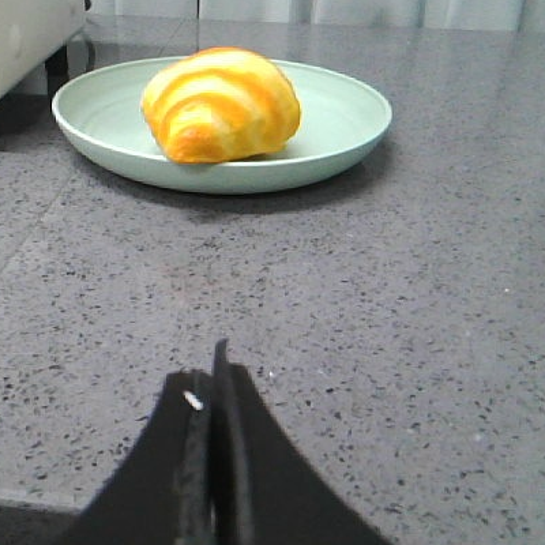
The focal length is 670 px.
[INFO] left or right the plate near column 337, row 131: Right
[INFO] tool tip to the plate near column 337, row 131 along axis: 306 millimeters
